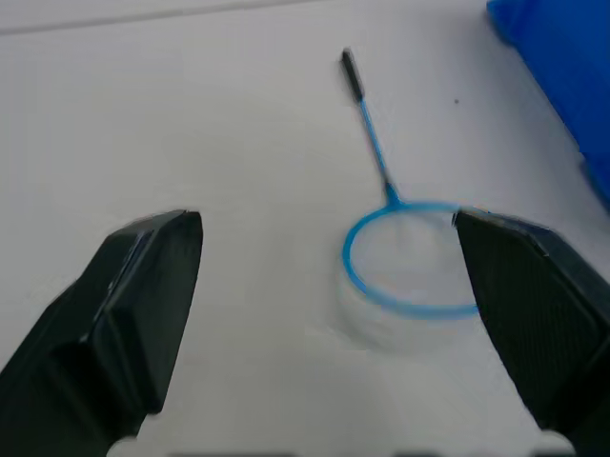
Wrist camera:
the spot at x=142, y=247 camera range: 6.6 cm.
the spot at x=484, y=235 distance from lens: 8.4 cm.
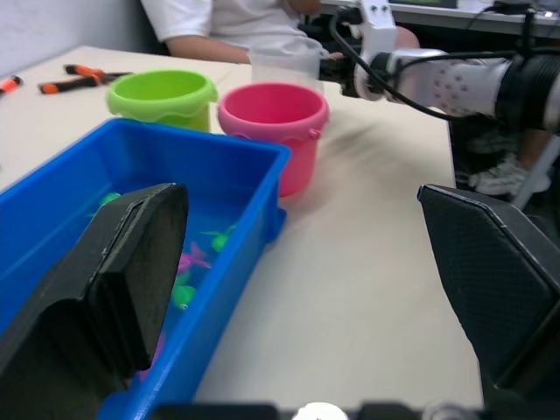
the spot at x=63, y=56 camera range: 71.1 cm.
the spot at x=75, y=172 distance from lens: 29.3 cm.
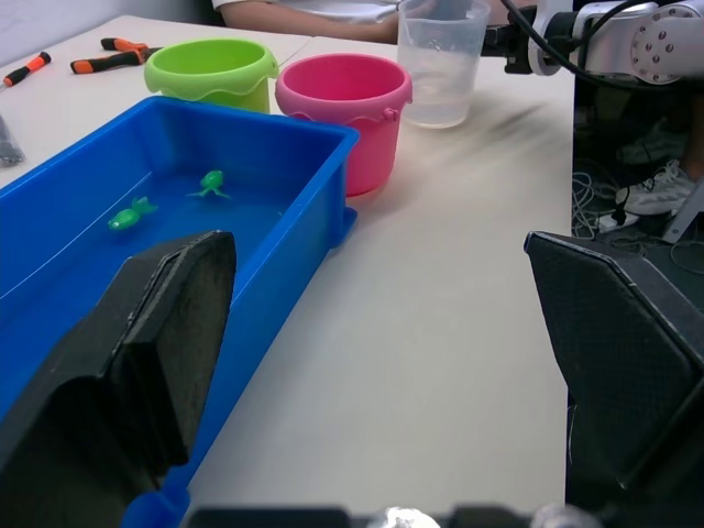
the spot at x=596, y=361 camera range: 7.2 cm.
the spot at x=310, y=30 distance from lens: 78.3 cm.
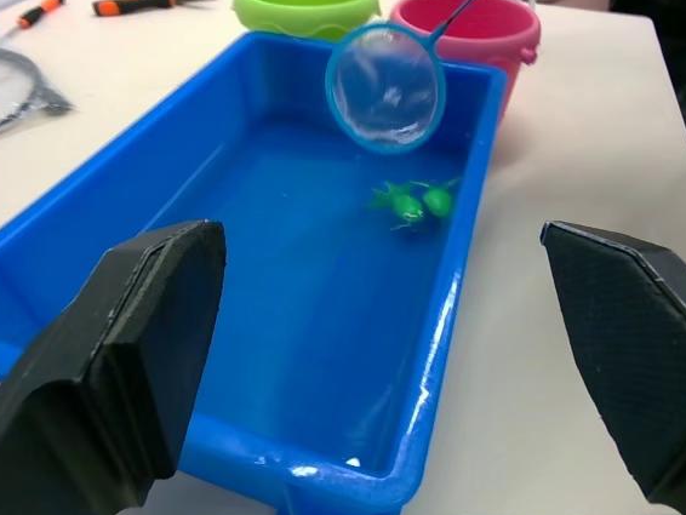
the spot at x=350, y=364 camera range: 22.1 cm.
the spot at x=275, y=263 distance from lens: 26.5 cm.
